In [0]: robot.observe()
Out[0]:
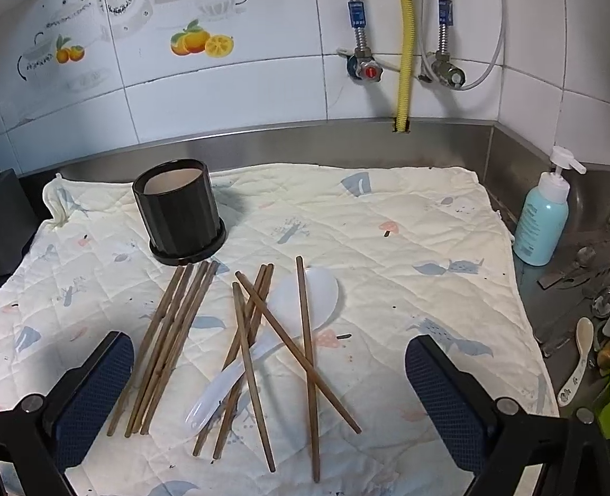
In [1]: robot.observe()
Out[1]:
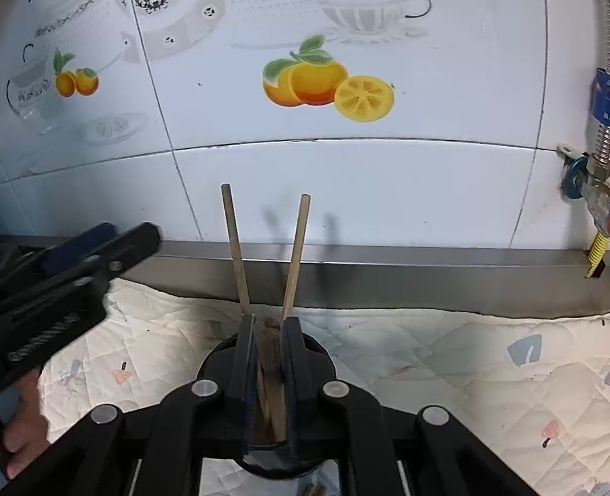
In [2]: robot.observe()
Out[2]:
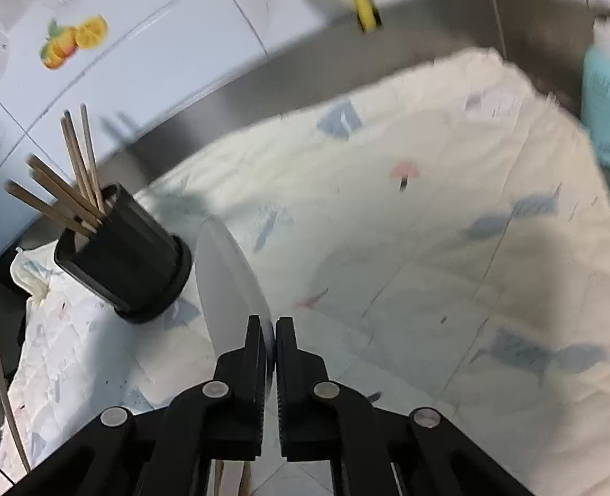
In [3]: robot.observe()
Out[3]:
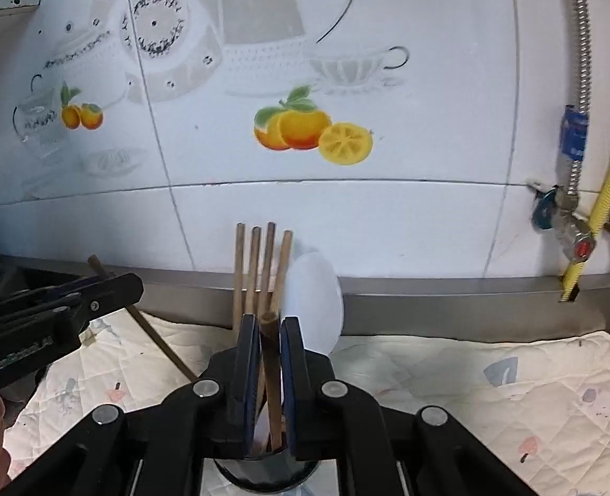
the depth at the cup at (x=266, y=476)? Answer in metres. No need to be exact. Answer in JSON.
{"answer_m": 0.23}
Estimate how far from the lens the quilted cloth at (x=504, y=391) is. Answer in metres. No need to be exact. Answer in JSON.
{"answer_m": 0.30}
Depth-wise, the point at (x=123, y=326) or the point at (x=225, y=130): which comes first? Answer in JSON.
{"answer": "point at (x=225, y=130)"}
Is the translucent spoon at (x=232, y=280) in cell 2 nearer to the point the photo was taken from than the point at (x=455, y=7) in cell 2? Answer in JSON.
{"answer": true}
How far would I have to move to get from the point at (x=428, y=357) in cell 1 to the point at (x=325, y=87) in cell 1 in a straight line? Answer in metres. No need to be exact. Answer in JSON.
{"answer_m": 0.28}
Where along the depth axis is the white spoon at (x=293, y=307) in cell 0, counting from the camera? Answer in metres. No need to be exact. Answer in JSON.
{"answer_m": 0.34}
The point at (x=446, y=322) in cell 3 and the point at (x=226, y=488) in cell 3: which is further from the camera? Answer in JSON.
{"answer": "point at (x=446, y=322) in cell 3"}
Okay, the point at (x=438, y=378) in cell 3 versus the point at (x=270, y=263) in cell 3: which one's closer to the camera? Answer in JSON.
{"answer": "point at (x=270, y=263) in cell 3"}
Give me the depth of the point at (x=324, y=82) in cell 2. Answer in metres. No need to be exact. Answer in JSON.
{"answer_m": 0.33}
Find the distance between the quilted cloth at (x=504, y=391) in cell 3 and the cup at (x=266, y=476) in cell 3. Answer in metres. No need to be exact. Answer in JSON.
{"answer_m": 0.28}
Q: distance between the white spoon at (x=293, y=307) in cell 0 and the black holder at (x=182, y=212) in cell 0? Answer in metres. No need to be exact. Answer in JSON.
{"answer_m": 0.18}
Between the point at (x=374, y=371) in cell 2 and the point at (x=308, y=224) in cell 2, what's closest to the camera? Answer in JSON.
{"answer": "point at (x=374, y=371) in cell 2"}
